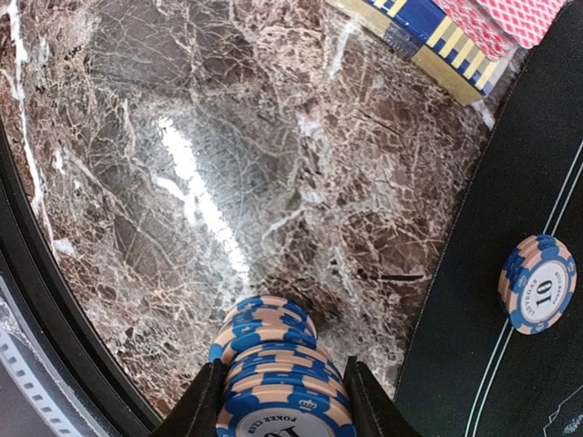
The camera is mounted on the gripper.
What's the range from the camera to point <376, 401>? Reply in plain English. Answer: About 6.5 centimeters.
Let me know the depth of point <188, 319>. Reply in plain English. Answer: Roughly 12.6 centimeters from the viewpoint.
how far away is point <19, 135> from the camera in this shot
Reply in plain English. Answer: Estimated at 11.9 centimeters.
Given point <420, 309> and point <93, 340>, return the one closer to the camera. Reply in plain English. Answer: Point <420, 309>, by the look of it.
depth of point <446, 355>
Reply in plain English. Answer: It's roughly 11.5 centimeters from the lens.
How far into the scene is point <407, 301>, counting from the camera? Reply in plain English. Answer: Its depth is about 11.4 centimeters.
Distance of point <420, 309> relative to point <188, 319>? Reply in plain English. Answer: About 9.7 centimeters, straight-line.
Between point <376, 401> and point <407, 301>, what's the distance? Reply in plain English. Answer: The distance is about 5.8 centimeters.
